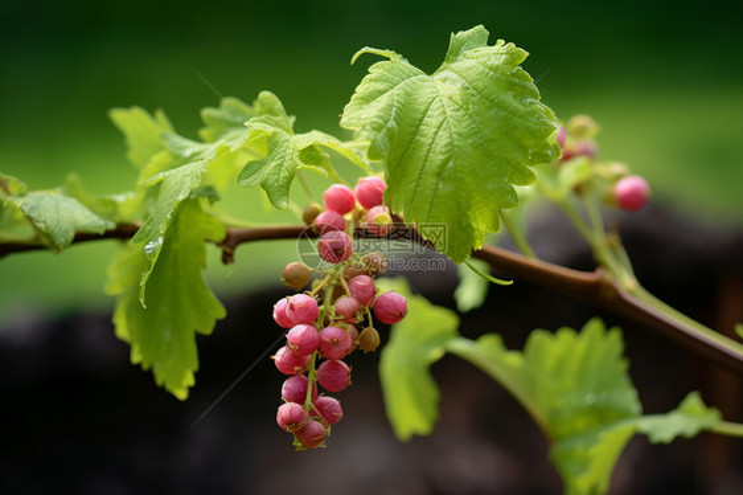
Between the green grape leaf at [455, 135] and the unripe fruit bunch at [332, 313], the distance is 6.4cm.
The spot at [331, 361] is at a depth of 32.2cm.
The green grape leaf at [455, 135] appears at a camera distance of 31.4cm.
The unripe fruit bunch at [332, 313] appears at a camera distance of 32.0cm.
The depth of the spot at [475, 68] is 32.8cm.
